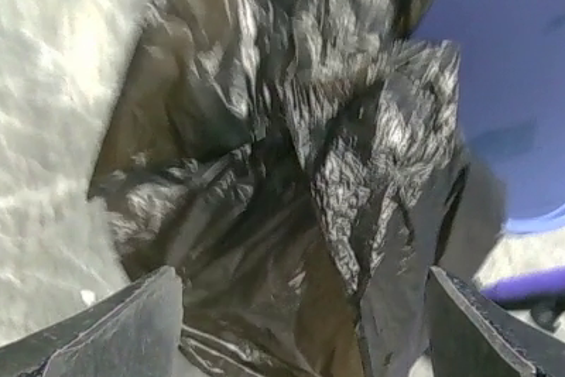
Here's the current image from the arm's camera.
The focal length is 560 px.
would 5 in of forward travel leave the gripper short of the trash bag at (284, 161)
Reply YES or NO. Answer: NO
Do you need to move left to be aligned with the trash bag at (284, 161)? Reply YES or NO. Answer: YES
